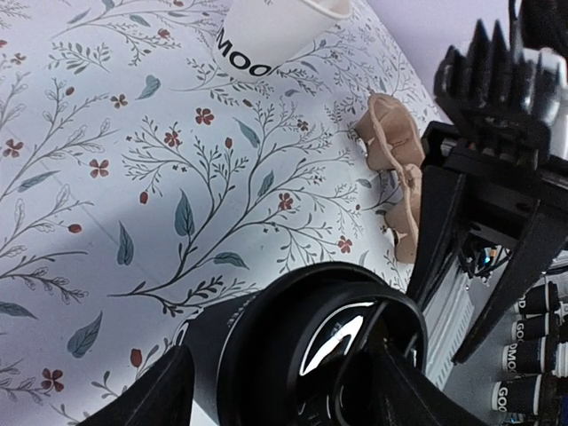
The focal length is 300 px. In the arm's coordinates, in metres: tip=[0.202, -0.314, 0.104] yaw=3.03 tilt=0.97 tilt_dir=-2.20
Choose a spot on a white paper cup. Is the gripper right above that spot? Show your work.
White paper cup: at (263, 33)
Where the gripper would land: (282, 361)
Gap right in the picture ≈ 0.012 m, after correcting for the viewing angle (in raw pixels, the point is left of the landing spot)
Gap up in the picture ≈ 0.212 m
Picture right, in the arm's axes = (cos(yaw), sin(yaw)) = (cos(3.03), sin(3.03)) = (-0.994, 0.111)
Picture up, in the arm's axes = (-sin(yaw), cos(yaw)) = (-0.111, -0.994)
Move = gap right × picture right + gap up × picture up = 0.012 × (-0.994, 0.111) + 0.212 × (-0.111, -0.994) = (-0.035, -0.209) m
Goal = tip + move = (0.202, -0.314) + (-0.035, -0.209) = (0.167, -0.523) m
Length of the move = √((-0.035)² + (-0.209)²) = 0.212 m
Lined up (within 0.02 m)? 0.212 ≥ 0.02, so no
